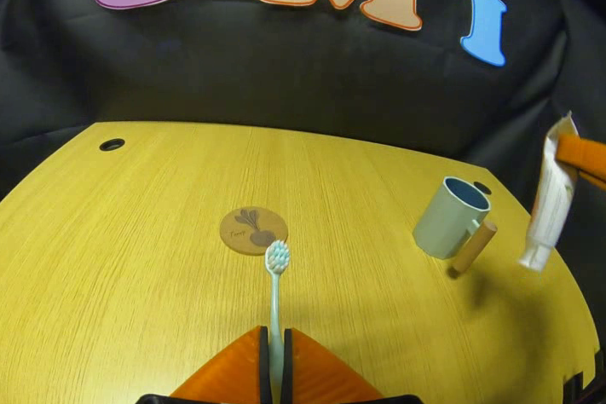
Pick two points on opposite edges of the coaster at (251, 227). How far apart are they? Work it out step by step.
Physical span ≈ 8.0 cm
Edge pixels: (219, 231), (287, 231)
Span in pixels = 287 - 219 = 68 px
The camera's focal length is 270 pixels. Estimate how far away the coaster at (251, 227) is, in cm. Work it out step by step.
Depth = focal length * physical span / span in pixels = 270 * 8.0 / 68 = 31.8 cm
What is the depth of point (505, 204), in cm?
47.4
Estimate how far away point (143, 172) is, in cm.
38.2
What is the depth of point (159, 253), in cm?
26.9
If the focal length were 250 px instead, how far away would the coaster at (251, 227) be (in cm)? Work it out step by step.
Depth = focal length * physical span / span in pixels = 250 * 8.0 / 68 = 29.4 cm
